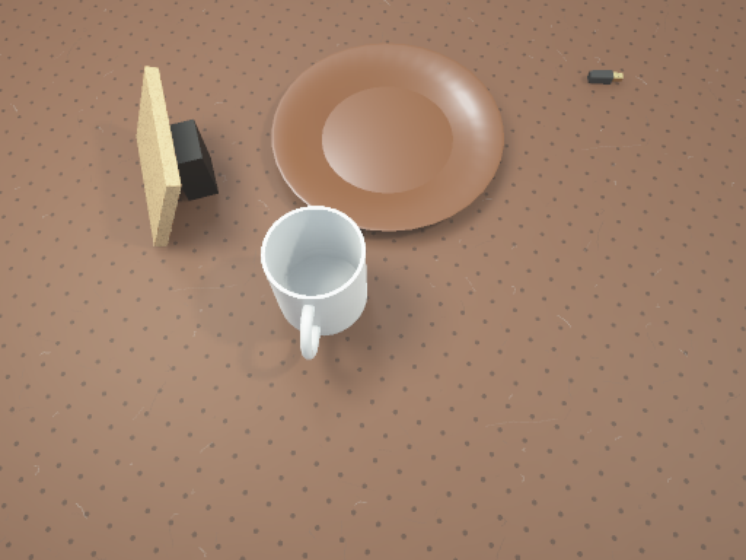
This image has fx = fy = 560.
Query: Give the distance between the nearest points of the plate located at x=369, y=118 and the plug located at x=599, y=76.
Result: about 124 mm
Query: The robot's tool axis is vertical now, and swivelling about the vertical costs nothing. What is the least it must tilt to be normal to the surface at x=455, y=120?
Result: about 16°
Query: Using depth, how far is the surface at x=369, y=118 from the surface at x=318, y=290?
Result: about 218 mm
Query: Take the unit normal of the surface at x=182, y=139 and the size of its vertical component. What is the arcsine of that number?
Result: about 90°
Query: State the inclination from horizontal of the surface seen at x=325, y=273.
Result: about 0°
